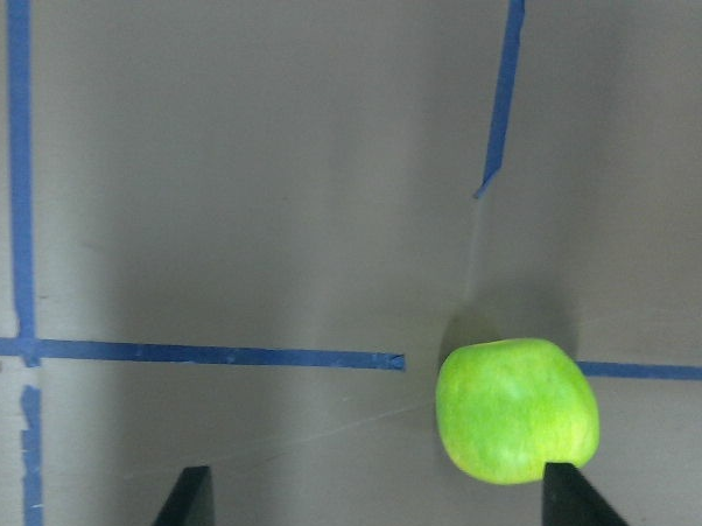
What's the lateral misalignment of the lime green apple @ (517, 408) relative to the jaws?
right: 83 mm
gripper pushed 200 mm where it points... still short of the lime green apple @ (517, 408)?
no
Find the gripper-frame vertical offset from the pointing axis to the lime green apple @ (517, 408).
down: 22 mm
